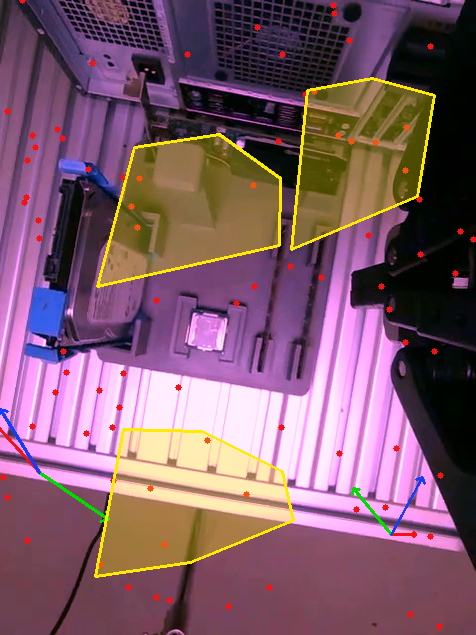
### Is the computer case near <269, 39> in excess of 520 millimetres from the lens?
no

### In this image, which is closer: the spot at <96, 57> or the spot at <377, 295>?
the spot at <377, 295>

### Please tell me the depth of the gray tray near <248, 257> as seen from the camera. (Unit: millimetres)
about 373 millimetres

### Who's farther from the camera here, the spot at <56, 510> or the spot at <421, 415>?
the spot at <56, 510>

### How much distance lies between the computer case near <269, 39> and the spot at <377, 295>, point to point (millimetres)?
about 225 millimetres

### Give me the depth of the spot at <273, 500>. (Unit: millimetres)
about 383 millimetres

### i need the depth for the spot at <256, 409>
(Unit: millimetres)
about 380 millimetres

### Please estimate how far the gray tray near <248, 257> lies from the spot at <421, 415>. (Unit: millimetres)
about 290 millimetres

